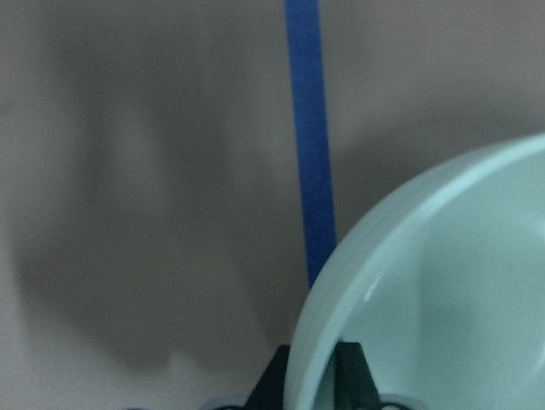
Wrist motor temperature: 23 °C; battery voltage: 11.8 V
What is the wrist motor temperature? The wrist motor temperature is 23 °C.
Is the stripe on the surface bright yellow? No, it's dark blue.
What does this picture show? It shows a close view of a pale blue-green, bowl-like object at a dark gripper, over a grayish surface with a blue stripe.
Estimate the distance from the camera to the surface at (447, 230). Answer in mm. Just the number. 150
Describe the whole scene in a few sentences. A smooth, pale blue-green round object that looks like a bowl or plate fills the lower right and runs out of view. Behind it is a grayish surface with soft shadows and a dark blue stripe running down from the top. Dark gripper parts show at the bottom edge, on both sides of the object's rim.
